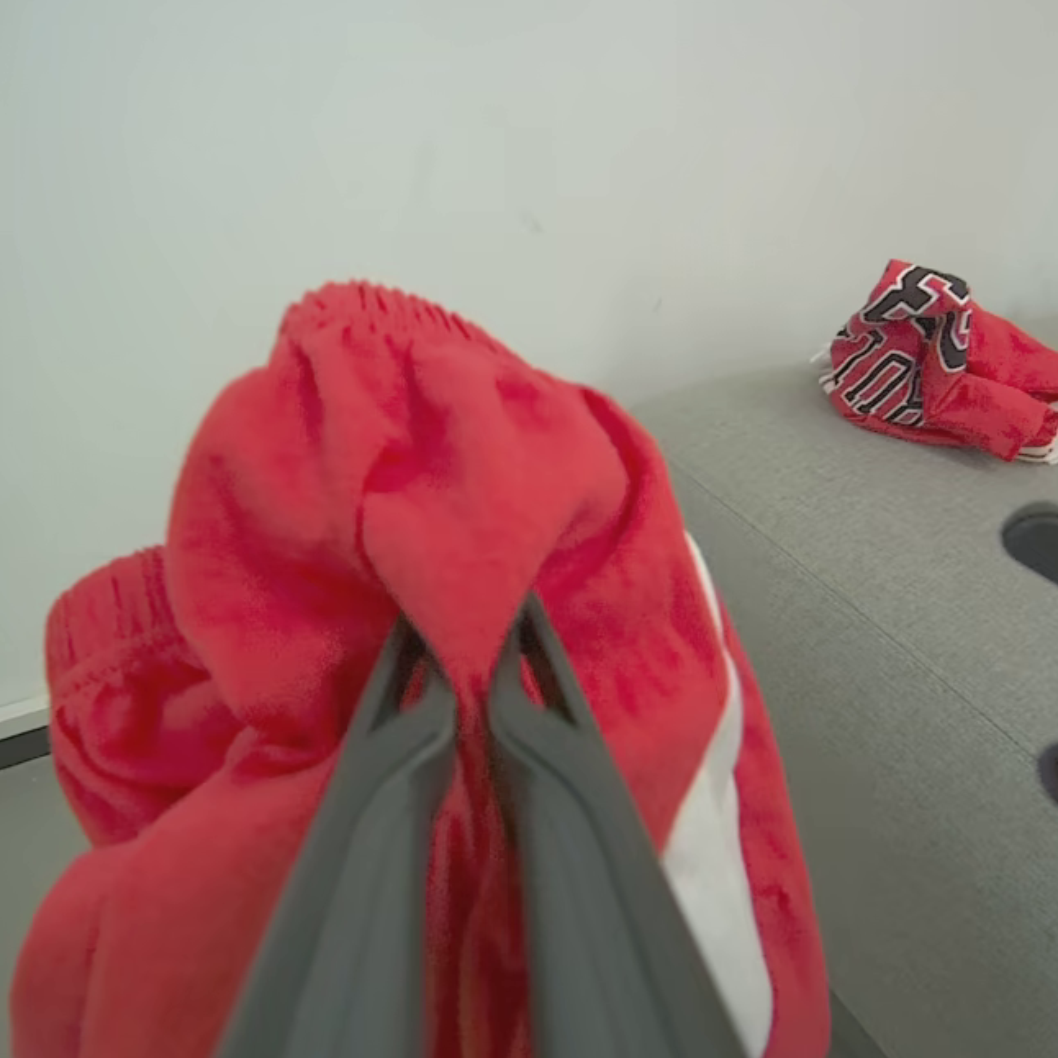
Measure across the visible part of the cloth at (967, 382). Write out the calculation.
Actual size: about 10.2 cm
Endpoints: (927, 442), (1009, 323)
Size in the image = sqrt((1009 - 927)^2 + (442 - 323)^2) = 145 px
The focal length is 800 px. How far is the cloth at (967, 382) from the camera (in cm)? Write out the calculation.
Distance from the camera = focal length * actual size / size in the image = 800 * 10.2 / 145 = 56.3 cm
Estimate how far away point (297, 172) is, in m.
0.53
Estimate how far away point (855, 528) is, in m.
0.53
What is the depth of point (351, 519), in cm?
9.8
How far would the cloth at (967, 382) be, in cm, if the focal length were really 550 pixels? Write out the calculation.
Distance from the camera = focal length * actual size / size in the image = 550 * 10.2 / 145 = 38.7 cm
